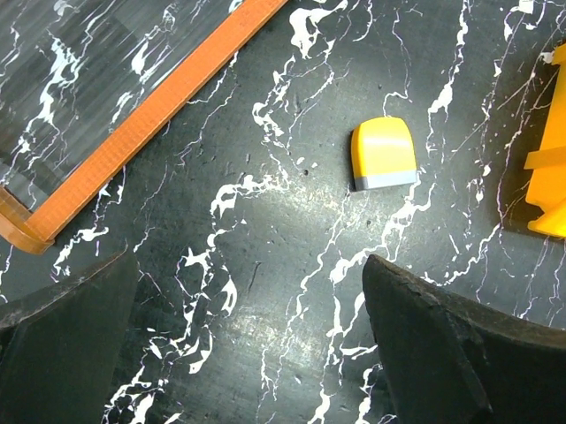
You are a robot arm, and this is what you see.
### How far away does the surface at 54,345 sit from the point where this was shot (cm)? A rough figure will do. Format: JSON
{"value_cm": 8}

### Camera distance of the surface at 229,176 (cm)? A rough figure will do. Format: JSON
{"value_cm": 29}

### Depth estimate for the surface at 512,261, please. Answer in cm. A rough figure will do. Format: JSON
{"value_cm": 33}

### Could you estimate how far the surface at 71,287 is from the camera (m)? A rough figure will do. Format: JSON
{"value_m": 0.10}

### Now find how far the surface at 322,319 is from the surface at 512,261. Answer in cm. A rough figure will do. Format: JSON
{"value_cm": 17}

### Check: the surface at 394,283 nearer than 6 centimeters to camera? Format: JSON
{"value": false}

